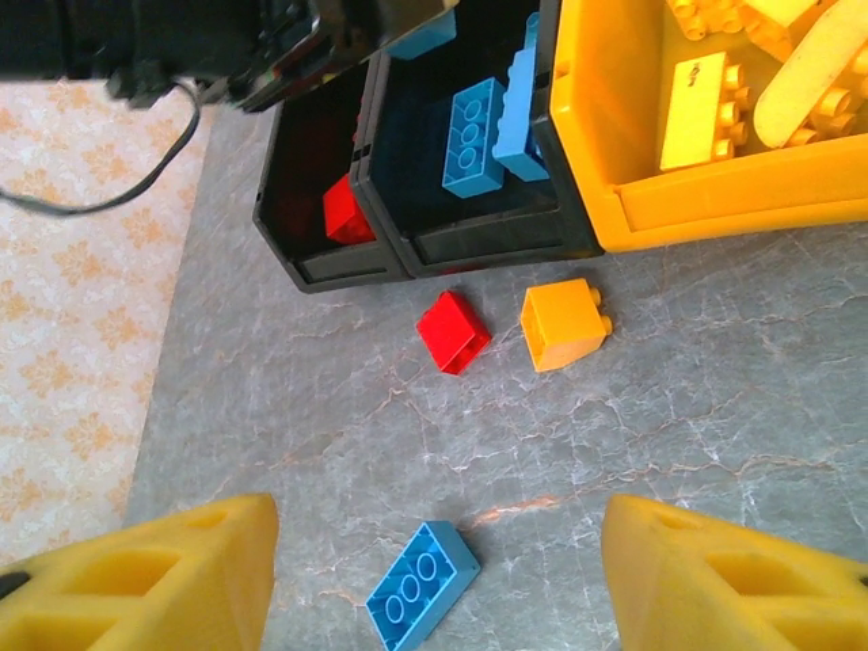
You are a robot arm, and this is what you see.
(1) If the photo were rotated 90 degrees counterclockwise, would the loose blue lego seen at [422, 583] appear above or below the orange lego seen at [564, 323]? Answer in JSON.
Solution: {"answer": "below"}
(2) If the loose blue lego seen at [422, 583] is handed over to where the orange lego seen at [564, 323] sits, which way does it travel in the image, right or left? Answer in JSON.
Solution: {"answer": "right"}
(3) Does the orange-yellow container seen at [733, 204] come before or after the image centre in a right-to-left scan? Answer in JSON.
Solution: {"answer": "before"}
